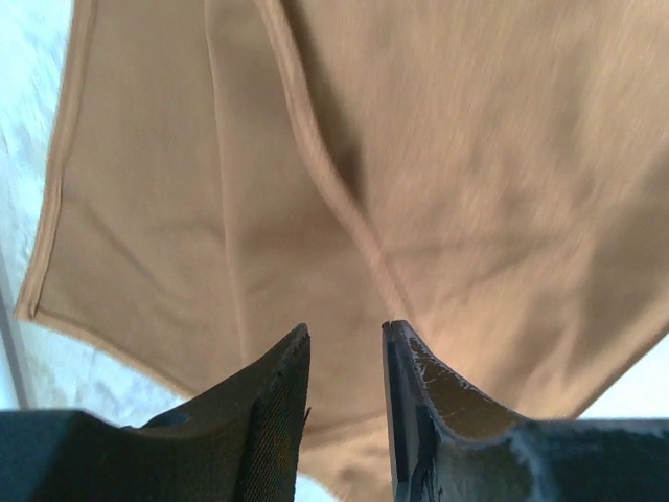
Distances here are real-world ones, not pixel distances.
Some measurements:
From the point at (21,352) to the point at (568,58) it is 30.9 centimeters.
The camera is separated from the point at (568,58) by 13.5 centimeters.
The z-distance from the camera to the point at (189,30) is 16.6 centimeters.
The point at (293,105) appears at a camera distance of 16.7 centimeters.
